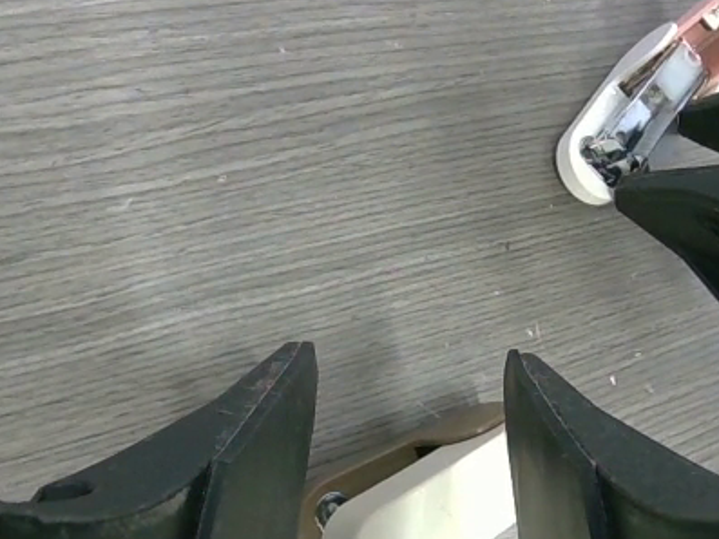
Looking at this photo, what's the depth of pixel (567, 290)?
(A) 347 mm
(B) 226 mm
B
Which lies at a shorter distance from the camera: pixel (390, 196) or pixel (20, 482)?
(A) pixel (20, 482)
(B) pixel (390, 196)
A
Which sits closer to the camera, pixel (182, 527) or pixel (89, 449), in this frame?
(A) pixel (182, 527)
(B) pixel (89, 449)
A
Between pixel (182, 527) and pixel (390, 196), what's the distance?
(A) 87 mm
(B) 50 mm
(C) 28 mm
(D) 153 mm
D
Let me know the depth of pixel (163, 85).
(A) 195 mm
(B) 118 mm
A
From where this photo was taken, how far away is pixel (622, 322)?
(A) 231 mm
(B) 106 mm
A
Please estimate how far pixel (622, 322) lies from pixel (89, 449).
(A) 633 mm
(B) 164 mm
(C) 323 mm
B
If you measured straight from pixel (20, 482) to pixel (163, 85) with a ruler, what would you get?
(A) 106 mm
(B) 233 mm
A
